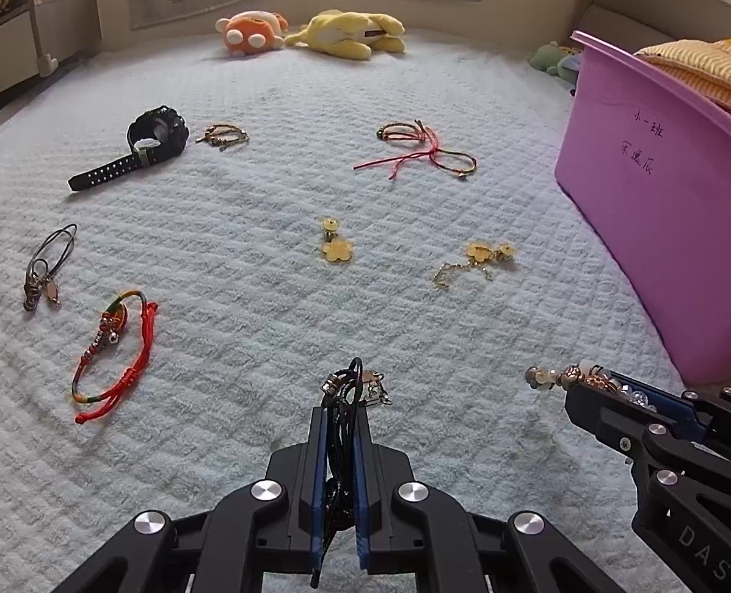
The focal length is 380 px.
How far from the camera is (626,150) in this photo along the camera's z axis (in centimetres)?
26.0

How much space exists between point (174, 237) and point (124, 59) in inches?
35.85

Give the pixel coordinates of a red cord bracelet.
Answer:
(116,353)

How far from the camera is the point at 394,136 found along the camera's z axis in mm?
396

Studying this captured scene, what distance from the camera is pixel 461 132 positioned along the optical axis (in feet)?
1.412

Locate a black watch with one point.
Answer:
(138, 146)

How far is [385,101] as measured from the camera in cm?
47.7

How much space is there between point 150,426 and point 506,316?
8.63 inches

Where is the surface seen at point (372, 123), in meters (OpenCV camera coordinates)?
(0.011, -0.209, 0.418)

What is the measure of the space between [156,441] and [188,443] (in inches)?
0.67

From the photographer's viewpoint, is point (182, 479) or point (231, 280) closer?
point (182, 479)

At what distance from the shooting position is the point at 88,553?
104mm

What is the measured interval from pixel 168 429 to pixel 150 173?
10.43 inches

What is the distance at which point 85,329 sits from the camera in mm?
185

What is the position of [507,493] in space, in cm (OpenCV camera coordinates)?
(7.2, 9.5, 15.6)

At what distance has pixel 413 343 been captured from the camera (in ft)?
0.690

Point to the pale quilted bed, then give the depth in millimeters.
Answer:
[248,295], 217 millimeters

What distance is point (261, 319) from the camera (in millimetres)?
207

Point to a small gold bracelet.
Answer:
[225,135]

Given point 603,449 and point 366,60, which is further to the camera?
point 366,60

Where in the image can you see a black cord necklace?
(342, 399)

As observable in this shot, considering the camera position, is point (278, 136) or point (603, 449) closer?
point (603, 449)

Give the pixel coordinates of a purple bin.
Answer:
(687, 210)
